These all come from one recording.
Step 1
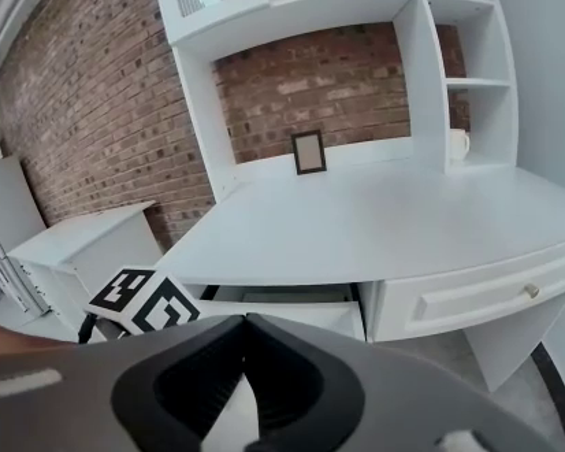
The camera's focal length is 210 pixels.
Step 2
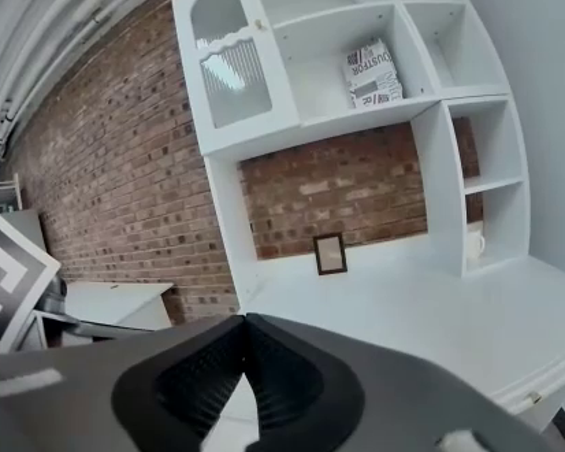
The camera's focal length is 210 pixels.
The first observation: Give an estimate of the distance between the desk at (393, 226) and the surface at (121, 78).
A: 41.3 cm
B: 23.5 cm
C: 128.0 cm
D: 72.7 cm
C
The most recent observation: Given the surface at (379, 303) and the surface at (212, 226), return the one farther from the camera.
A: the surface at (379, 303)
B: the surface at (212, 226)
B
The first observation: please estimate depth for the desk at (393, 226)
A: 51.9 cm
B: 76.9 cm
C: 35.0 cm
C
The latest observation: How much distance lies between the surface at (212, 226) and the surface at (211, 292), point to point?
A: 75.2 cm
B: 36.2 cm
B
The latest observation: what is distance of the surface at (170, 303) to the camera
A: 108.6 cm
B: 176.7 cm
A
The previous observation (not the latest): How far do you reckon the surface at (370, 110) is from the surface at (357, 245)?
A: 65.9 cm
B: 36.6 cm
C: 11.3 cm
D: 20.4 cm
A
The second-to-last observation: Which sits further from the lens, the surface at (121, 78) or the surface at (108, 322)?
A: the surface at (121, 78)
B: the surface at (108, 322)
A
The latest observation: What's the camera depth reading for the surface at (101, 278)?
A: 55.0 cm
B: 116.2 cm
B
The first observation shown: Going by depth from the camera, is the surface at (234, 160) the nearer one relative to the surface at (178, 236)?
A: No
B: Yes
B
